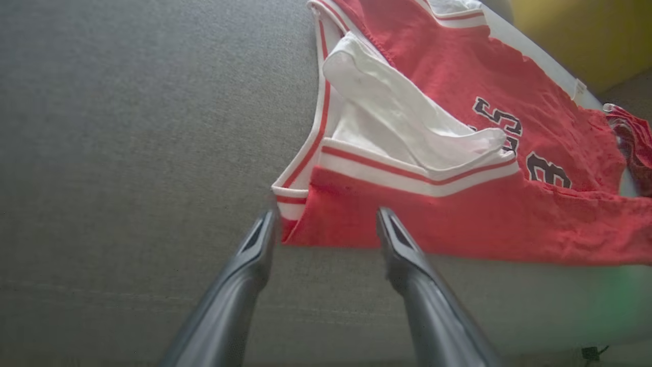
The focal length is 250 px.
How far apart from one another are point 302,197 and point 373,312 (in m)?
0.089

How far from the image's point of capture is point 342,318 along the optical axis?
15.0 centimetres

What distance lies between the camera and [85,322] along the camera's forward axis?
0.102m

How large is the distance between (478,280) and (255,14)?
0.255 meters

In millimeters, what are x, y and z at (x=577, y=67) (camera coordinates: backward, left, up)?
(-581, -628, 269)

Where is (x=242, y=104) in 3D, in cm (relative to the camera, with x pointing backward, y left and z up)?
(-14.4, 4.8, 4.1)

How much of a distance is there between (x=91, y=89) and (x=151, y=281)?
0.321ft

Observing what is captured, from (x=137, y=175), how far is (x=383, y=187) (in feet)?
0.412

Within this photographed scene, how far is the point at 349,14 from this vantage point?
188mm

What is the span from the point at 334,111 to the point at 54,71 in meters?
0.146

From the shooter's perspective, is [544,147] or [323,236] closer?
[323,236]

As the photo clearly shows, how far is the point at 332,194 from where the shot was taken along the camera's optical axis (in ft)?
0.446

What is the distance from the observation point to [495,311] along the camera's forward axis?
0.196 meters

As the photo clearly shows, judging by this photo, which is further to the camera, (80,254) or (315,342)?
(315,342)

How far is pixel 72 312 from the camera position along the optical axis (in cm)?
10.1

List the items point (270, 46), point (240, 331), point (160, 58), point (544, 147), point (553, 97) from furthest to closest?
point (553, 97) > point (544, 147) > point (270, 46) > point (160, 58) > point (240, 331)

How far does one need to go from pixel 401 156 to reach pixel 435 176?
0.080 feet

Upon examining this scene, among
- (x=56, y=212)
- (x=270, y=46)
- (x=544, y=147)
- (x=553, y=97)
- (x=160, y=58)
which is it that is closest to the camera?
(x=56, y=212)

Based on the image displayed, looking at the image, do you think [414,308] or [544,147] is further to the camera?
[544,147]

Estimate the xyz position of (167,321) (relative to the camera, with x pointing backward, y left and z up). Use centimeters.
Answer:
(-11.5, 7.5, -7.0)

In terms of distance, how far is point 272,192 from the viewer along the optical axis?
13.9 cm

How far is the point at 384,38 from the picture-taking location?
7.79 inches

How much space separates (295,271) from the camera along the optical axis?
0.140m
